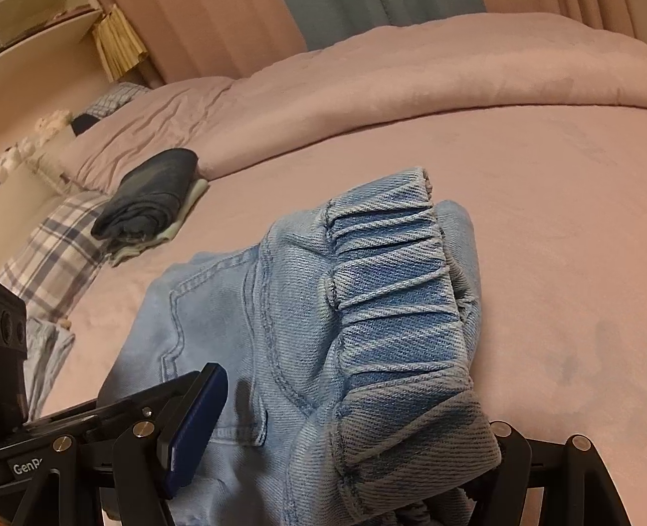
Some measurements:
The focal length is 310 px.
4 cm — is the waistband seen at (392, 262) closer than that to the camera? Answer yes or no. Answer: no
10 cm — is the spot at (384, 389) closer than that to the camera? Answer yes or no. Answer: yes
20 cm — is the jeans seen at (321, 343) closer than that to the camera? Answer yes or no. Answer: yes
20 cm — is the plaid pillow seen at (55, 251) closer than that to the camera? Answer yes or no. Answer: no
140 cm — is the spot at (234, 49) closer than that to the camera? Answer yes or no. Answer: yes
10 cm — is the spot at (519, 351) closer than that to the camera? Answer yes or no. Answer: no
